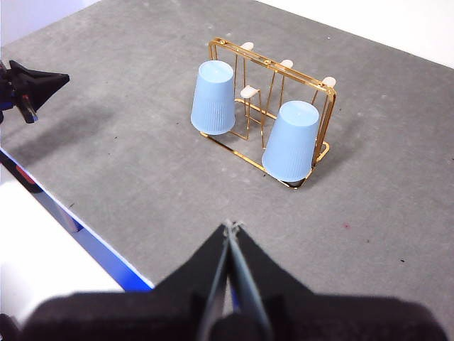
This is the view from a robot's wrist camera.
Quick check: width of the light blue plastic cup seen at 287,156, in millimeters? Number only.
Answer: 68
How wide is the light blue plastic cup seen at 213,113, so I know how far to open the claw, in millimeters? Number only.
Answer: 64
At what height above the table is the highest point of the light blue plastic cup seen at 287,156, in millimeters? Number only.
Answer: 144
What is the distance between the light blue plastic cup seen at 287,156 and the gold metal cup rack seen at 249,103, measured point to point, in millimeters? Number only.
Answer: 143
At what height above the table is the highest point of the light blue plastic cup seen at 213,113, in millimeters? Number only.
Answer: 154
